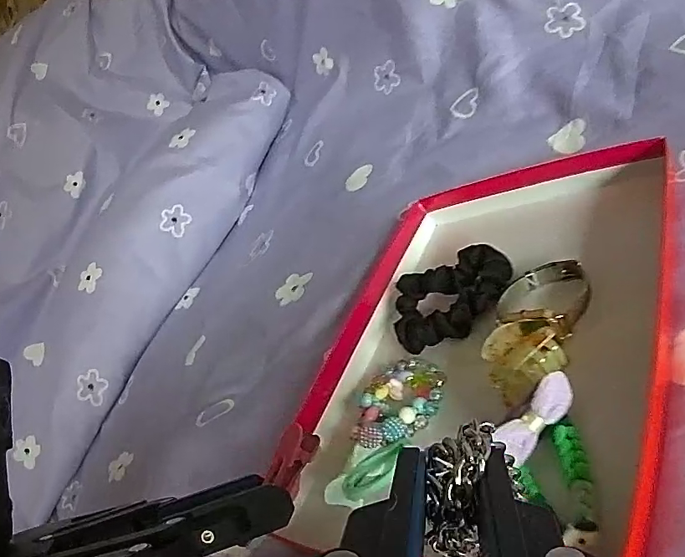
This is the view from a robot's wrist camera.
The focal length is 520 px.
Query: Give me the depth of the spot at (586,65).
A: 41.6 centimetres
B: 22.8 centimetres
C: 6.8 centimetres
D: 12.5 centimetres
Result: A: 41.6 centimetres
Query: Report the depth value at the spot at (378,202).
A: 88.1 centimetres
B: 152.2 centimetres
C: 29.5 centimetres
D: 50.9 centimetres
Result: D: 50.9 centimetres
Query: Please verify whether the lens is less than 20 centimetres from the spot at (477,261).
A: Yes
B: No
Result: B: No
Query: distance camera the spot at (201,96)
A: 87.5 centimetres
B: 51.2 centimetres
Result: A: 87.5 centimetres
